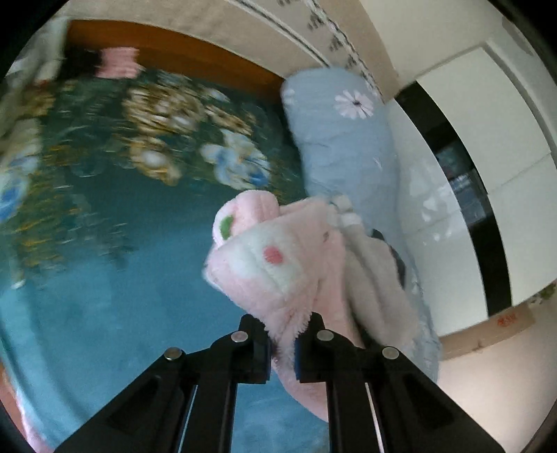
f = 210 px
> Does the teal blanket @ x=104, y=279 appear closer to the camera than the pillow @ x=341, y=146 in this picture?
Yes.
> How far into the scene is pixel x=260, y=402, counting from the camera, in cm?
27.9
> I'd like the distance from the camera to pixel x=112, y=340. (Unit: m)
0.184
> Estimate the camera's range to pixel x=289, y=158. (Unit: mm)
674
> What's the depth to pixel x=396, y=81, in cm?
95.7
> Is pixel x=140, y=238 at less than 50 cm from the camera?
Yes.
